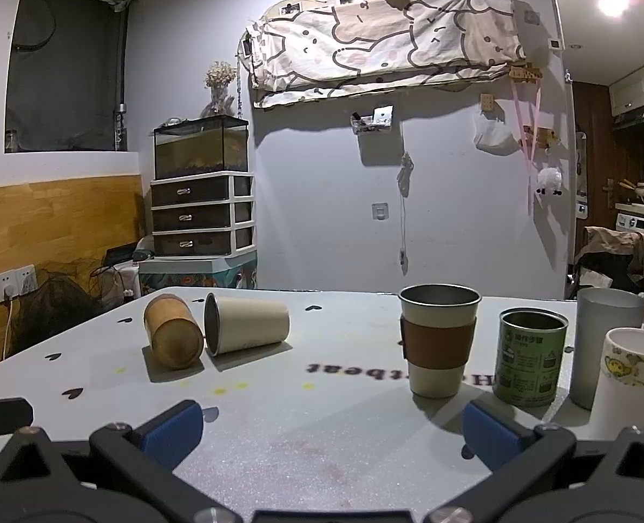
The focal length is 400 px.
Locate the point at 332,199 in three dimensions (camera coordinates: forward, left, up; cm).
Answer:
(139.4, -3.4, 21.7)

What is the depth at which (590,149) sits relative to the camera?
2764 millimetres

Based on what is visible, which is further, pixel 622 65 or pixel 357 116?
pixel 622 65

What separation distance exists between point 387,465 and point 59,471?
0.886 ft

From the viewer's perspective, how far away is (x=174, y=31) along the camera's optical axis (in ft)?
4.76

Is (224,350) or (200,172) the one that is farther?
(200,172)

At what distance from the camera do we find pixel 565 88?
3.513 feet

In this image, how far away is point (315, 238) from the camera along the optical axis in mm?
1439

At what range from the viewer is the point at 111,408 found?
372 millimetres

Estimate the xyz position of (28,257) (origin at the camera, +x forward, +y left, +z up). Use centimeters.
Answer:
(106.2, 95.5, 4.0)

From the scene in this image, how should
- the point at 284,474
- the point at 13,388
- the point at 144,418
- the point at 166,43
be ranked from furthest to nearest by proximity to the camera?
the point at 166,43, the point at 13,388, the point at 144,418, the point at 284,474

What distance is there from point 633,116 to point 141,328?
334.4 cm

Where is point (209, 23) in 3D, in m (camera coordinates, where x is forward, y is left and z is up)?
(1.403, 0.464, 0.987)

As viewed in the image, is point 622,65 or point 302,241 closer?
point 302,241

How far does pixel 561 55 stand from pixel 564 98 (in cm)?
16.0

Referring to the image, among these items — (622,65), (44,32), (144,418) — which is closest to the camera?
(144,418)

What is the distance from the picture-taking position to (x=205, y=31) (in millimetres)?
1412

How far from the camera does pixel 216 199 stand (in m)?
1.28

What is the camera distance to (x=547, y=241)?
1188 mm

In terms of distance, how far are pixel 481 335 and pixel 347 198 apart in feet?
3.00

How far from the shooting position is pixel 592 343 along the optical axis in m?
0.31

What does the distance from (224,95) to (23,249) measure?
878mm

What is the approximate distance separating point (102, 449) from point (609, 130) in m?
3.79
